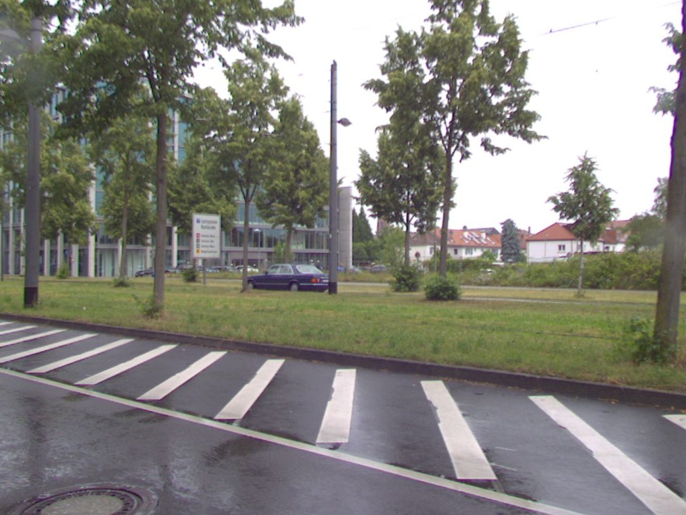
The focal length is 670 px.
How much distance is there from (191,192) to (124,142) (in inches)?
612

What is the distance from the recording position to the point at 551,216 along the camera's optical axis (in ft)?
105

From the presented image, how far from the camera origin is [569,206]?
1261 inches

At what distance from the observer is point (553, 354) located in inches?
375

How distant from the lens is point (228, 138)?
88.2 feet

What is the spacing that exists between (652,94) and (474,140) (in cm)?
869

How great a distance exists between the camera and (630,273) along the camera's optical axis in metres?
40.2

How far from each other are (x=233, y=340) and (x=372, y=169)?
27249mm

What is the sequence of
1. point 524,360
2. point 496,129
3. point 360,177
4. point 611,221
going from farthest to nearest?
point 360,177
point 611,221
point 496,129
point 524,360

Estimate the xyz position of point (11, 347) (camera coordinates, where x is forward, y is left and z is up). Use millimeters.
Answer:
(11698, 5790, -1524)

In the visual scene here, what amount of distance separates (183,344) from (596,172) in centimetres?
2550

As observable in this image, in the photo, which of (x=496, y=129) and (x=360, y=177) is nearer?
(x=496, y=129)

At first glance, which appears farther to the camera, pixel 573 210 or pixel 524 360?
pixel 573 210

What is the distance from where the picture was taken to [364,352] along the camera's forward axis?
923 centimetres

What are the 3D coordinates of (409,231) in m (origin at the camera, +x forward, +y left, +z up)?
(38.18, -3.76, 1.47)

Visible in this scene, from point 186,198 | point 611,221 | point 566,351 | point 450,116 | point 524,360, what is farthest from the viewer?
point 186,198

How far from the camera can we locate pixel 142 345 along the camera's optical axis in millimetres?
11792

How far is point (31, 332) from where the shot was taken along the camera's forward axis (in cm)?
1427

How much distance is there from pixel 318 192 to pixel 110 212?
2149 cm

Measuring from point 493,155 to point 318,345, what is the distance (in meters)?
13.3

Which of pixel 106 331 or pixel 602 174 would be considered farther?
pixel 602 174

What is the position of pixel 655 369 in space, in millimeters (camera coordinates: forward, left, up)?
(7390, -3399, -1179)

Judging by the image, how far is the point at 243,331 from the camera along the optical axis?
1244cm
